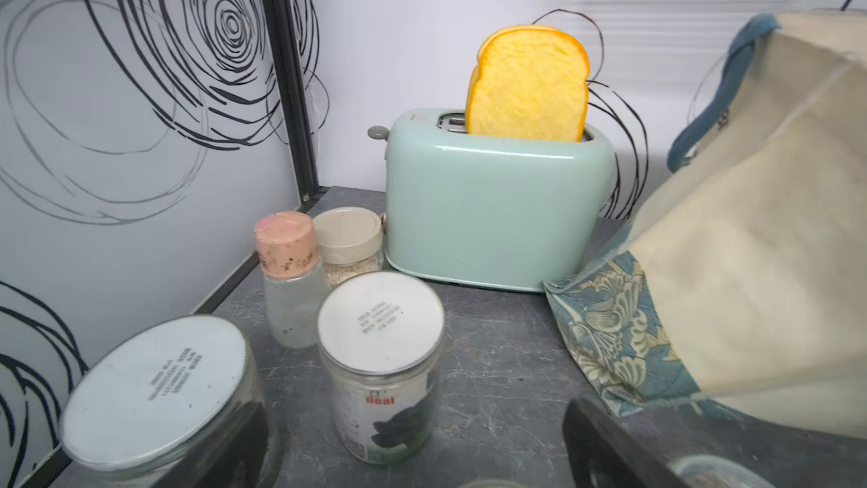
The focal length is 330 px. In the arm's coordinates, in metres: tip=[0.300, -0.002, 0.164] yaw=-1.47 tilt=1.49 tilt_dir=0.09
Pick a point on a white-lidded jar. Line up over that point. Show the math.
White-lidded jar: pixel (383, 318)
Where the gripper would land: below the picture
Offset right in the picture ≈ -0.017 m
Offset up in the picture ≈ 0.097 m
Picture right, in the arm's axes = (cos(yaw), sin(yaw)) = (cos(-1.47), sin(-1.47)) = (0.101, -0.995)
Picture up, in the arm's axes = (-sin(yaw), cos(yaw)) = (0.995, 0.101)
Move = offset right × picture right + offset up × picture up = -0.017 × (0.101, -0.995) + 0.097 × (0.995, 0.101) = (0.095, 0.027) m
Target = tip + move = (0.300, -0.002) + (0.095, 0.027) = (0.395, 0.025) m
Length of the move = √(0.095² + 0.027²) = 0.099 m
Lined up before the move (within 0.02 m)? 0.099 ≥ 0.02, so no
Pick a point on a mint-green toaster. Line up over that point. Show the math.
Mint-green toaster: pixel (492, 207)
Where the gripper would land: below the picture
Offset right in the picture ≈ 0.078 m
Offset up in the picture ≈ 0.224 m
Picture right, in the arm's axes = (cos(yaw), sin(yaw)) = (cos(-1.47), sin(-1.47)) = (0.101, -0.995)
Picture up, in the arm's axes = (-sin(yaw), cos(yaw)) = (0.995, 0.101)
Move = offset right × picture right + offset up × picture up = 0.078 × (0.101, -0.995) + 0.224 × (0.995, 0.101) = (0.231, -0.055) m
Target = tip + move = (0.300, -0.002) + (0.231, -0.055) = (0.531, -0.057) m
Length of the move = √(0.231² + (-0.055)²) = 0.237 m
Lined up before the move (within 0.02 m)? 0.237 ≥ 0.02, so no
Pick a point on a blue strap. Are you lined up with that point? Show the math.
Blue strap: pixel (760, 26)
Where the gripper would land: below the picture
Offset right in the picture ≈ 0.224 m
Offset up in the picture ≈ 0.190 m
Picture right, in the arm's axes = (cos(yaw), sin(yaw)) = (cos(-1.47), sin(-1.47)) = (0.101, -0.995)
Picture up, in the arm's axes = (-sin(yaw), cos(yaw)) = (0.995, 0.101)
Move = offset right × picture right + offset up × picture up = 0.224 × (0.101, -0.995) + 0.190 × (0.995, 0.101) = (0.212, -0.204) m
Target = tip + move = (0.300, -0.002) + (0.212, -0.204) = (0.512, -0.206) m
Length of the move = √(0.212² + (-0.204)²) = 0.294 m
Lined up (within 0.02 m)? 0.294 ≥ 0.02, so no
